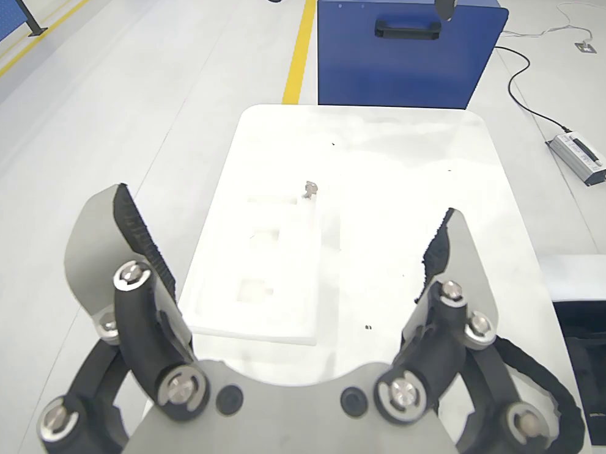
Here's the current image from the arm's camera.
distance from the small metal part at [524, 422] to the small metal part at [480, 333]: 21 mm.
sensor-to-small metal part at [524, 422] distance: 55 mm.
